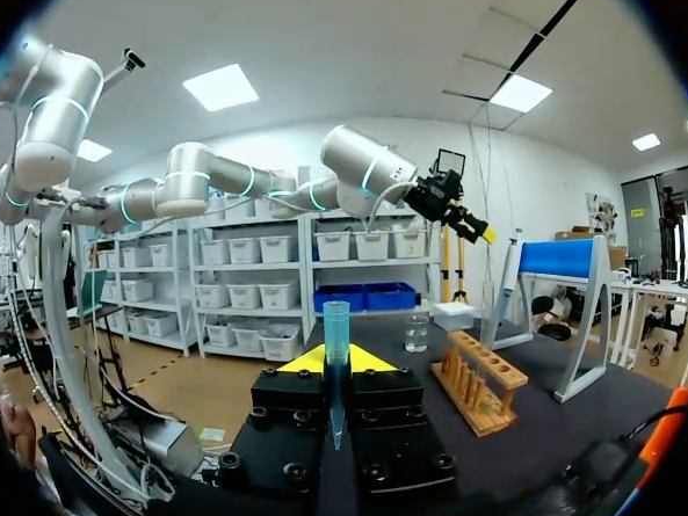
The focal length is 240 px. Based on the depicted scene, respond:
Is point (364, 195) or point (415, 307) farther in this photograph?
point (415, 307)

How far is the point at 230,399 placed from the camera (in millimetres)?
1425

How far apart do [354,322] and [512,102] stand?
2.845 m

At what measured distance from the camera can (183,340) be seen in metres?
2.074

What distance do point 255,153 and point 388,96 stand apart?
165.3 cm

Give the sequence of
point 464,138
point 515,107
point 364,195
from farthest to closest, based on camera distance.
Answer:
point 464,138, point 515,107, point 364,195

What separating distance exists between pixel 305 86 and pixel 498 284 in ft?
9.968

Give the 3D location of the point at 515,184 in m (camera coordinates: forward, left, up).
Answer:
(2.525, -2.250, 0.951)

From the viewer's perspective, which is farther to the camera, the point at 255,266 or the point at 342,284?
the point at 342,284

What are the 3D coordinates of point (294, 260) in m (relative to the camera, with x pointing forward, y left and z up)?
(2.218, 0.457, -0.021)

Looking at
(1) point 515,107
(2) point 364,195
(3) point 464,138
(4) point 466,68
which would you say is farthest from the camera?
(3) point 464,138

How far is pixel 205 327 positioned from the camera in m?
2.325

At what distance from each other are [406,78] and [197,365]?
3.396m

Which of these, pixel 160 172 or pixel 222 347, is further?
pixel 160 172

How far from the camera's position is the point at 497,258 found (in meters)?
2.521

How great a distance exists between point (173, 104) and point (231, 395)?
9.273 feet

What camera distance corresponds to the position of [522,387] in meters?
0.314

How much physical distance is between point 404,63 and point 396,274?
6.922 feet

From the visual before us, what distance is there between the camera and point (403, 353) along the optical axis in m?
0.584

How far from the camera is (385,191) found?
1.439 ft

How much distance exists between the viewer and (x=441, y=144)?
100.21 inches

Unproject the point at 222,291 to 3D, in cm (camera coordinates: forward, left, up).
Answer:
(212.3, 116.2, -32.2)

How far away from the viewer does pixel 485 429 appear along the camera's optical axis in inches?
9.08
